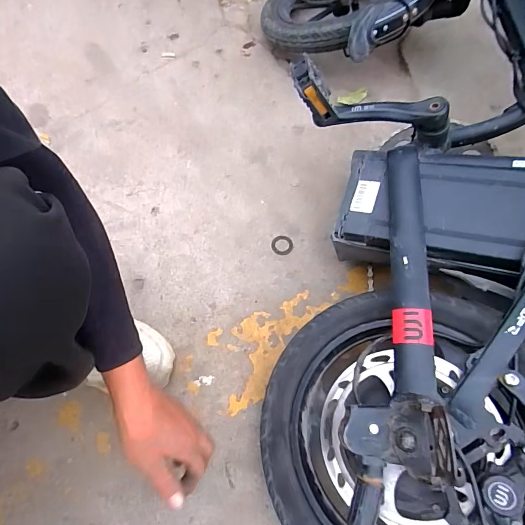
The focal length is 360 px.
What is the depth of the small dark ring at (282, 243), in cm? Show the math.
Edges: (270, 245), (293, 245)
Actual size ≈ 4.0 cm
Size in pixels = 293 - 270 = 23 px
Distance = focal length · actual size / size in pixels = 360 · 4.0 / 23 = 62.6 cm
